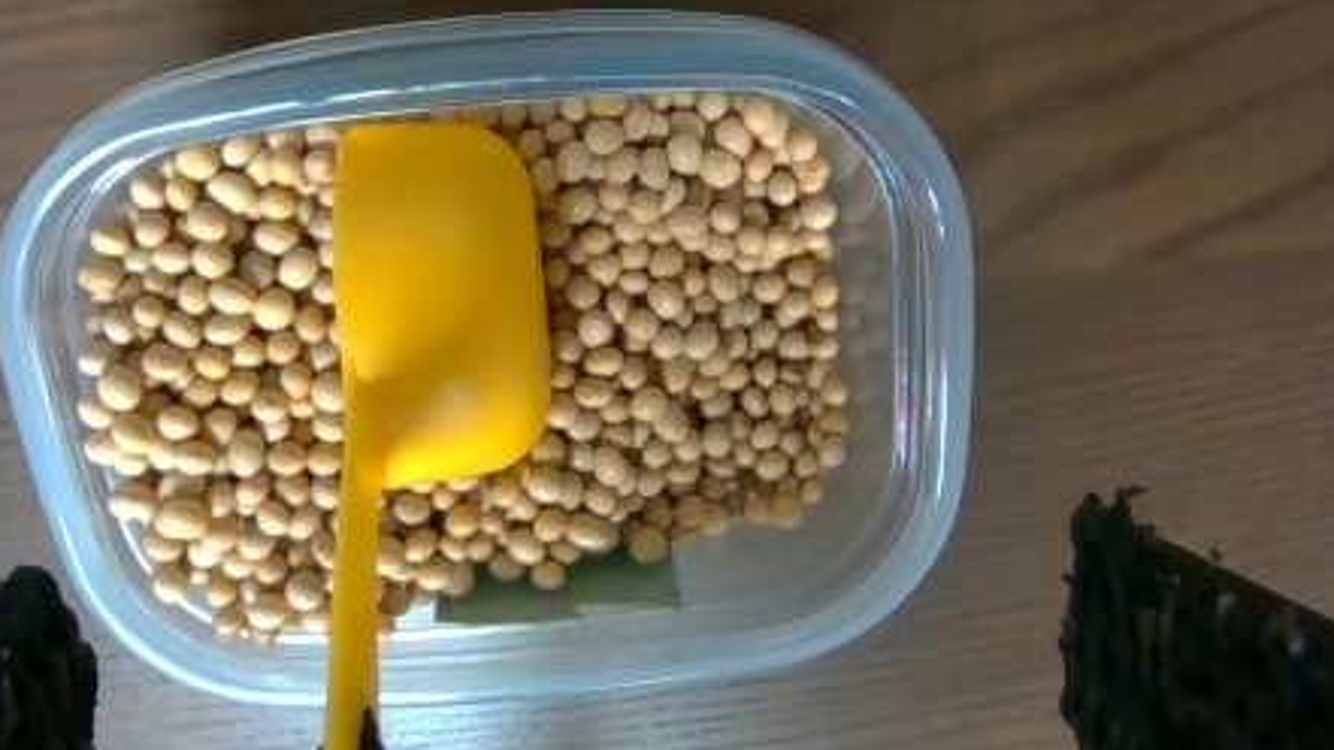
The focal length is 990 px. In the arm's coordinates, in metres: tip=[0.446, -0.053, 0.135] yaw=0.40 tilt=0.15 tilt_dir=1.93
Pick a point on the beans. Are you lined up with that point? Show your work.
Beans: at (688, 319)
Where the gripper would land: (540, 382)
Gap right in the image ≈ 0.028 m
Gap up in the image ≈ 0.002 m
Image right, in the arm's axes = (cos(yaw), sin(yaw)) = (cos(0.40), sin(0.40)) = (0.921, 0.389)
Image up, in the arm's axes = (-sin(yaw), cos(yaw)) = (-0.389, 0.921)
Move = gap right × image right + gap up × image up = 0.028 × (0.921, 0.389) + 0.002 × (-0.389, 0.921) = (0.025, 0.013) m
New position = tip + move = (0.446, -0.053) + (0.025, 0.013) = (0.471, -0.040) m
Distance to move = √(0.025² + 0.013²) = 0.028 m
Lined up (within 0.02 m)? 0.028 ≥ 0.02, so no
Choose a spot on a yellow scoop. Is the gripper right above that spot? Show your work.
Yellow scoop: at (440, 303)
Where the gripper would land: (540, 382)
Gap right in the image ≈ -0.016 m
Gap up in the image ≈ 0.013 m
Image right, in the arm's axes = (cos(yaw), sin(yaw)) = (cos(0.40), sin(0.40)) = (0.921, 0.389)
Image up, in the arm's axes = (-sin(yaw), cos(yaw)) = (-0.389, 0.921)
Move = gap right × image right + gap up × image up = -0.016 × (0.921, 0.389) + 0.013 × (-0.389, 0.921) = (-0.020, 0.006) m
New position = tip + move = (0.446, -0.053) + (-0.020, 0.006) = (0.426, -0.047) m
Distance to move = √((-0.020)² + 0.006²) = 0.021 m
Lined up (within 0.02 m)? 0.021 ≥ 0.02, so no
